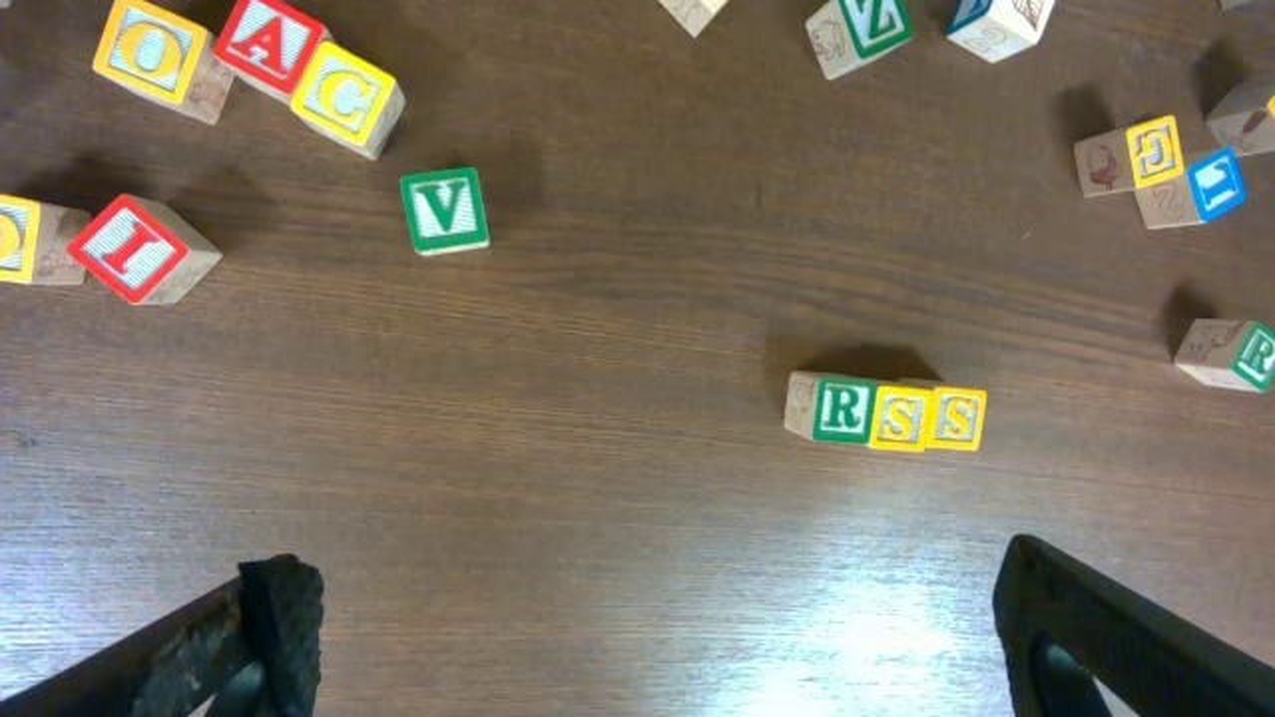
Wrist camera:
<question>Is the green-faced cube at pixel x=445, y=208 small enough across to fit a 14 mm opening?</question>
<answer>no</answer>
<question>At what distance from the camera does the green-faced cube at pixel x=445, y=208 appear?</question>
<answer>about 257 mm</answer>
